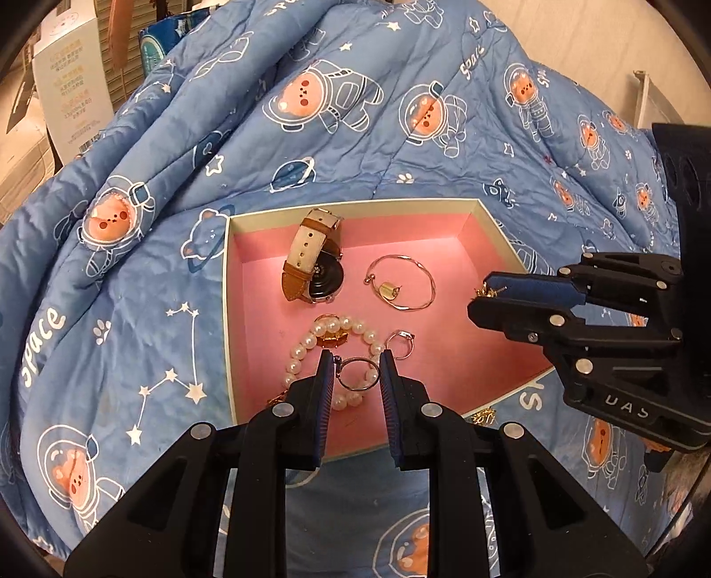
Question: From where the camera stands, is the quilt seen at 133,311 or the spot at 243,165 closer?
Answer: quilt seen at 133,311

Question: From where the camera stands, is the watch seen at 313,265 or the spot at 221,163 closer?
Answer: watch seen at 313,265

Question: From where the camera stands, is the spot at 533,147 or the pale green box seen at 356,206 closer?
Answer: pale green box seen at 356,206

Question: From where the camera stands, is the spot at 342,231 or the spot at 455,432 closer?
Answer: spot at 455,432

